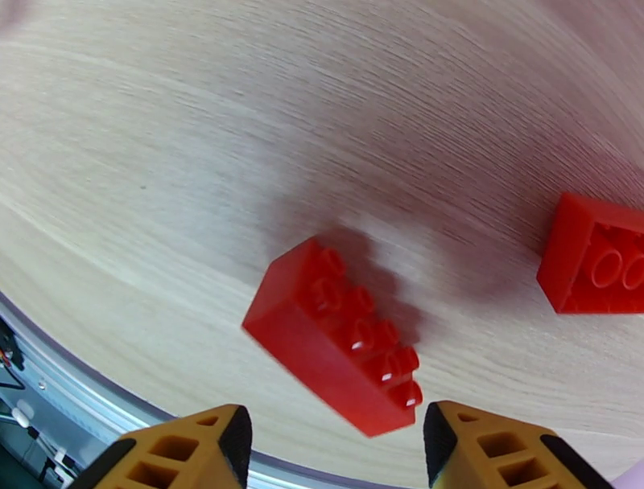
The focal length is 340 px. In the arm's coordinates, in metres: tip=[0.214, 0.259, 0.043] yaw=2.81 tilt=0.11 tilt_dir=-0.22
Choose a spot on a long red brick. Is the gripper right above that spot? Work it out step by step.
Long red brick: at (338, 351)
Going straight down, the gripper lands at: (343, 403)
Error right in the picture ≈ -0.002 m
Error up in the picture ≈ 0.024 m
Picture right, in the arm's axes = (cos(yaw), sin(yaw)) = (cos(2.81), sin(2.81)) = (-0.946, 0.326)
Picture up, in the arm's axes = (-sin(yaw), cos(yaw)) = (-0.326, -0.946)
Move = error right × picture right + error up × picture up = -0.002 × (-0.946, 0.326) + 0.024 × (-0.326, -0.946) = (-0.006, -0.023) m
Goal = tip + move = (0.214, 0.259) + (-0.006, -0.023) = (0.208, 0.236) m
Distance to move = √((-0.006)² + (-0.023)²) = 0.024 m
Lined up (within 0.02 m)? 0.024 ≥ 0.02, so no
